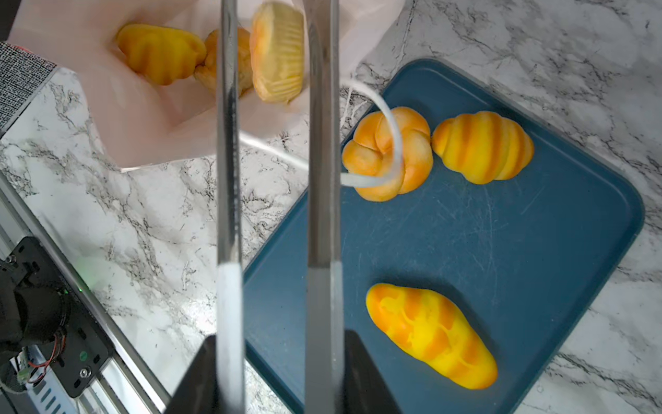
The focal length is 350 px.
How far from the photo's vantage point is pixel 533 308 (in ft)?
1.292

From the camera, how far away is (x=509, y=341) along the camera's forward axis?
0.393 meters

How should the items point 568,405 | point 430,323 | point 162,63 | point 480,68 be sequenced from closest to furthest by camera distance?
point 162,63, point 430,323, point 568,405, point 480,68

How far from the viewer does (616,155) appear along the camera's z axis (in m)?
0.408

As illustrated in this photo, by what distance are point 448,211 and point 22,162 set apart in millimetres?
583

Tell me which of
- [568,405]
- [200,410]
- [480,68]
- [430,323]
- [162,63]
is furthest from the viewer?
[480,68]

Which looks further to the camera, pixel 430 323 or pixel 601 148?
pixel 601 148

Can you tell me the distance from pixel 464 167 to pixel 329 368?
0.338 meters

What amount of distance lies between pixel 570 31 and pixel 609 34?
0.124 ft

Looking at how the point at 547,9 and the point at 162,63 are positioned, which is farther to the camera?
the point at 547,9

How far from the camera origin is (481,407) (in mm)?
389

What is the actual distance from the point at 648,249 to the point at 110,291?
23.15 inches

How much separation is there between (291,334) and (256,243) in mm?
101

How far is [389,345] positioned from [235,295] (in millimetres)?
348

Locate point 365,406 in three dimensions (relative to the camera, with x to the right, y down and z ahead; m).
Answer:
(0.006, 0.036, 0.077)

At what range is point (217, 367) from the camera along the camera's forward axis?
3.07 inches

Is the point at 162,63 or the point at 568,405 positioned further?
the point at 568,405

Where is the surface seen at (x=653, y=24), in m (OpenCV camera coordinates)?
(0.347, -0.189, 0.419)

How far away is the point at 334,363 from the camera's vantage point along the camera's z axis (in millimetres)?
80

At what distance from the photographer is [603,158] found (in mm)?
409

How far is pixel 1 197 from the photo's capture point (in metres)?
0.445

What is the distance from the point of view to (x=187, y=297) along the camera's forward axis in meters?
0.419

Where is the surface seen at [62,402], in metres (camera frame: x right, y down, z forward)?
(-0.326, 0.220, 0.412)
